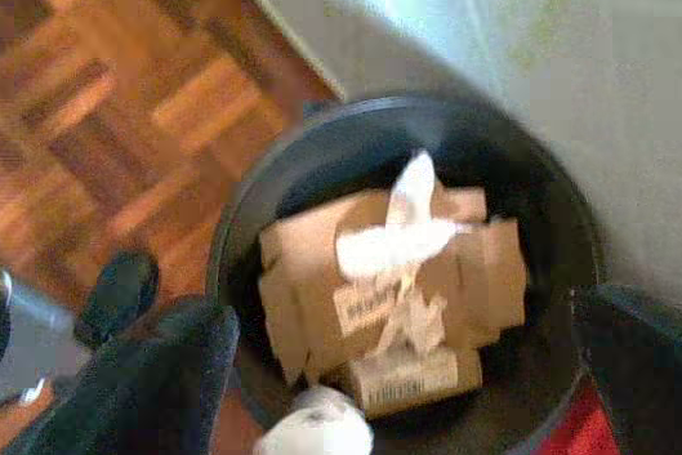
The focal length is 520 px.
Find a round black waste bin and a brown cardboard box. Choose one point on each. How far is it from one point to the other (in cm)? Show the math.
Round black waste bin: pixel (499, 440), depth ≈ 40.6 cm
Brown cardboard box: pixel (399, 380), depth ≈ 48.5 cm
Gap in the image plane ≈ 8.5 cm
Depth gap = 48.5 − 40.6 = 7.9 cm
Distance = √(gap in the image plane² + depth gap²) = √(8.5² + 7.9²) = 11.6 cm
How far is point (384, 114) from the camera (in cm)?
39.3
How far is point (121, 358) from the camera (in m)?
0.070
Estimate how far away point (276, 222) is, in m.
0.457
